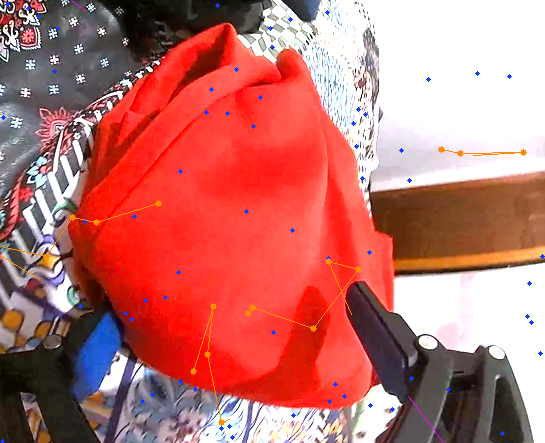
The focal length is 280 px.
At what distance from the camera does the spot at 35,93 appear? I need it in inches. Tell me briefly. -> The camera is 3.5 inches from the spot at 35,93.
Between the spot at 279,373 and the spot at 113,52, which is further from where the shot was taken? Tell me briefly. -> The spot at 113,52 is further away.
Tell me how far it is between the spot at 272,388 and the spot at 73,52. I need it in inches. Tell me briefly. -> Close to 7.9 inches.
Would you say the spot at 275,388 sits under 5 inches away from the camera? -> yes
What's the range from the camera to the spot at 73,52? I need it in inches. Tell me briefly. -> Estimated at 4.1 inches.
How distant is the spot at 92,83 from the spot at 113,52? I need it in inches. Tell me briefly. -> approx 1.1 inches
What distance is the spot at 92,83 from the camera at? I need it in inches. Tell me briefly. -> Its depth is about 4.5 inches.
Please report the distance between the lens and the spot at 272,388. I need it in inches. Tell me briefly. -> Its depth is about 3.9 inches.
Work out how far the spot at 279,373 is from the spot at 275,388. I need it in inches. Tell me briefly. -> Estimated: 0.3 inches.
